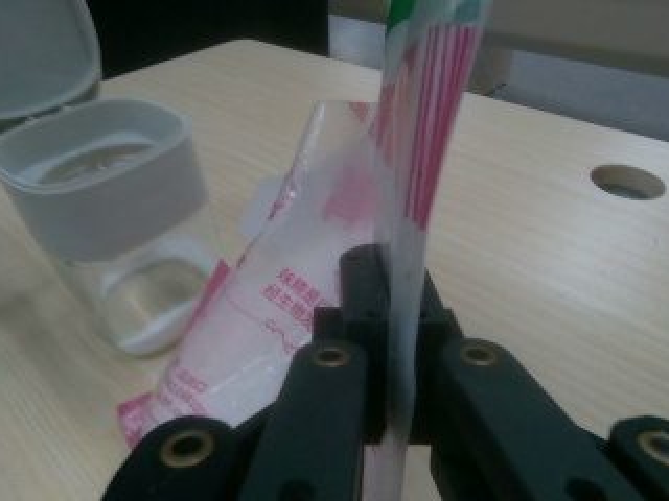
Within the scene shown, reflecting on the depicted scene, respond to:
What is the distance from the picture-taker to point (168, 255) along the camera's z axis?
0.683ft

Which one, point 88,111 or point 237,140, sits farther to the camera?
point 237,140

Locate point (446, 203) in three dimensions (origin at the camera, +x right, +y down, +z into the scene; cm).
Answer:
(8.0, -3.3, 32.3)

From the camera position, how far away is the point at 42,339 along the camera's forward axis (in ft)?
0.802

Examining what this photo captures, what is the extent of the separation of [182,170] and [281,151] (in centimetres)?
20.7

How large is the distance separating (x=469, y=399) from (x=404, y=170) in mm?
39

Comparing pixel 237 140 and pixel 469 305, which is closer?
pixel 469 305

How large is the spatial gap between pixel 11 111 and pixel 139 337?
12.0 cm

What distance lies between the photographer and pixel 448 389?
67 millimetres

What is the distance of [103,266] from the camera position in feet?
0.633

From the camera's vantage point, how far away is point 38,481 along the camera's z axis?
0.187 m

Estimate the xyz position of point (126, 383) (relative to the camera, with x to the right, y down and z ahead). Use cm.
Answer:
(-10.1, 6.5, 22.1)

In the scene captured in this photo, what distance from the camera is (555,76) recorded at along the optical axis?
83.64 inches

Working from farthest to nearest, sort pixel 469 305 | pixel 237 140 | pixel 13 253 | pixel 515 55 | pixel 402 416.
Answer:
pixel 515 55 > pixel 237 140 > pixel 13 253 > pixel 469 305 > pixel 402 416

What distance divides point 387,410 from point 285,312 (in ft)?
0.215

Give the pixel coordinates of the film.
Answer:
(400, 272)

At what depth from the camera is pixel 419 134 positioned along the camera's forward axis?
0.073 metres

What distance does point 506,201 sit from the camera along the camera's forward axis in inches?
12.66
